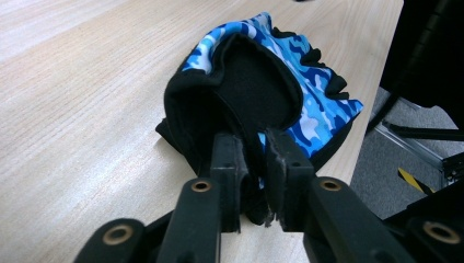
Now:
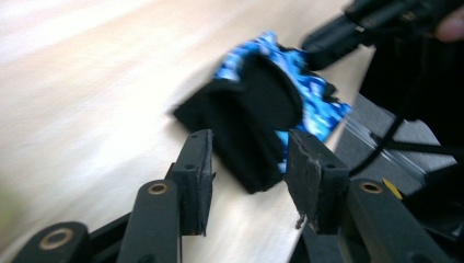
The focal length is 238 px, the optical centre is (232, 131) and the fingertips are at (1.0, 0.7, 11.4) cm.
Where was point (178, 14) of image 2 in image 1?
[168, 9]
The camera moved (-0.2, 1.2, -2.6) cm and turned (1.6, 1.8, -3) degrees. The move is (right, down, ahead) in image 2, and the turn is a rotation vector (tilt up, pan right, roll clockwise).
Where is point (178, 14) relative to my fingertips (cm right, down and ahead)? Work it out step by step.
Match in image 1: (168, 9)
Lens distortion: small
Without the rotation = (168, 9) rotated by (-1.6, -1.8, 3) degrees = (167, 13)
Shift in x = 167 - 178 = -11 px
Pixels from centre = 167 - 232 = -65 px
Depth = (focal length * move right - pixels from centre * move ahead) / shift = (238 * (-0.2) - (-65) * (-2.6)) / (-11) = (-47.6 - 169) / (-11) = -216.6 / (-11) = 19.7 cm
Right of the camera = (x - centre x) * depth / focal length = (178 - 232) * 19.7 / 238 = -4.5 cm
Down from the camera = (y - centre y) * depth / focal length = (14 - 131) * 19.7 / 238 = -9.7 cm
Offset = (right, down, depth) - fingertips = (-4.5, -9.7, 19.7) - (1.0, 0.7, 11.4) = (-5.5, -10.4, 8.3) cm
Between the fingers? no
